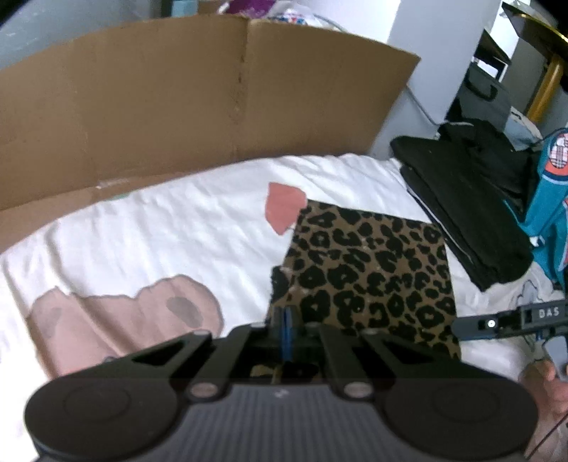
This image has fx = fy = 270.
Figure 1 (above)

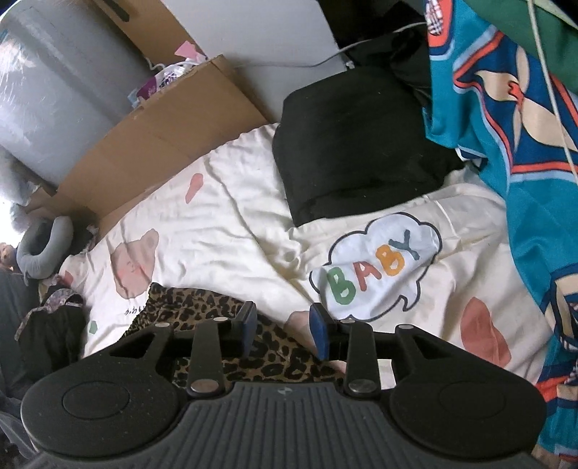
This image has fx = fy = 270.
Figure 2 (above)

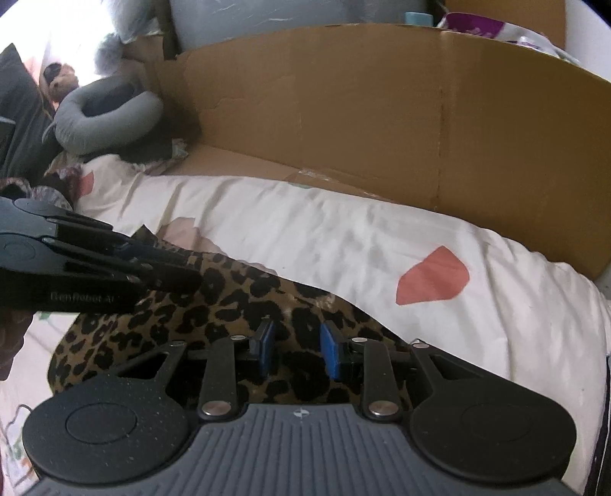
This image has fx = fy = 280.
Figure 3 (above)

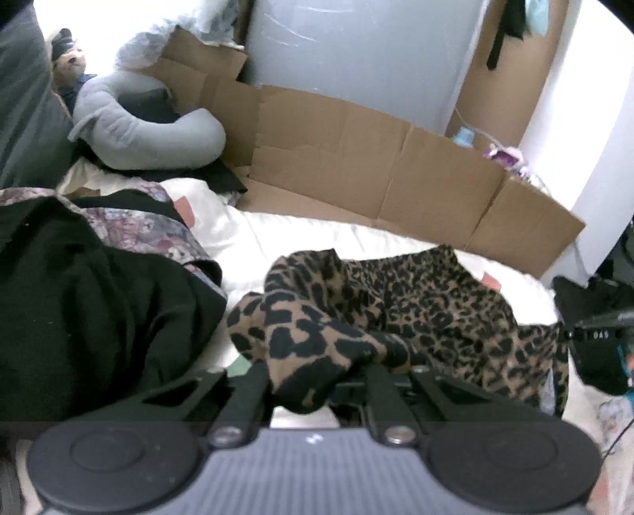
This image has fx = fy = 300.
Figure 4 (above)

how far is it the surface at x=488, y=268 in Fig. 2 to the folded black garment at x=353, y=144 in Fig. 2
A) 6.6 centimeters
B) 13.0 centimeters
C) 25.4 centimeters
C
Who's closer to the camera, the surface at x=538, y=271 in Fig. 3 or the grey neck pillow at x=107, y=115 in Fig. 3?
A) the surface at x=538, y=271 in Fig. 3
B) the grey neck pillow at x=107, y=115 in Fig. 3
A
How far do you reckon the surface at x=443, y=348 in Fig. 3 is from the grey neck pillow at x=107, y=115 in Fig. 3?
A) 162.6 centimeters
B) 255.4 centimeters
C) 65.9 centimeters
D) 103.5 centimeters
C
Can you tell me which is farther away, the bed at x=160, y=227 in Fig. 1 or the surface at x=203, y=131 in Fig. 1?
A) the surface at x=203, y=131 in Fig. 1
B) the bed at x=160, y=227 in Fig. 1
A
